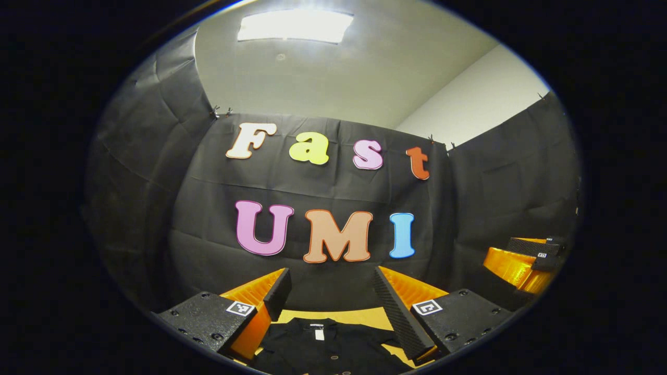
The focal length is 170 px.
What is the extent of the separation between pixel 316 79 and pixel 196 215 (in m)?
2.054

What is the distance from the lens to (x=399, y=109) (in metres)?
1.966

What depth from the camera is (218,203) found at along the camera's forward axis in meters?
0.713

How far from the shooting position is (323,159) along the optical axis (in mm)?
897

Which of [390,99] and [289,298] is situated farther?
[390,99]

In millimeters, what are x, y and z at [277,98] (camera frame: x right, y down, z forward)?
(-819, -1507, 1972)

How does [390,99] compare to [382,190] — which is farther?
[390,99]

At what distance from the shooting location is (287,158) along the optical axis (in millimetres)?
877

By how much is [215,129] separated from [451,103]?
7.189 feet

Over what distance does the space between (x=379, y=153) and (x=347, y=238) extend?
586 millimetres

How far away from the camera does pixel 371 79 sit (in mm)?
1549

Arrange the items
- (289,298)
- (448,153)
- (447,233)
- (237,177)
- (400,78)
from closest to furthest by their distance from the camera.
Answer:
(289,298) < (447,233) < (237,177) < (448,153) < (400,78)

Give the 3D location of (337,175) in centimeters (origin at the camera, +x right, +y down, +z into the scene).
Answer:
(2.1, -8.3, 87.1)

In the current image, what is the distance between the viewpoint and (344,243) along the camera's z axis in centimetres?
72.8

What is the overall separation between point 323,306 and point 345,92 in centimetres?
243.6

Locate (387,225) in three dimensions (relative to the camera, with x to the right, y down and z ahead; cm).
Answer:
(27.8, 21.1, 79.2)

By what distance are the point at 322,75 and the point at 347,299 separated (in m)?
2.380

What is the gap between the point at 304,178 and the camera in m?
0.840

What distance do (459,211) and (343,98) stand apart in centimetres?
206.6

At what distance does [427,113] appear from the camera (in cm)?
160.6

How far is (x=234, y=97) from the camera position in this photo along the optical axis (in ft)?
5.972

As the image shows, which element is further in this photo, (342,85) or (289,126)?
(342,85)

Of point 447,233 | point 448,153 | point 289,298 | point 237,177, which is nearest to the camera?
point 289,298
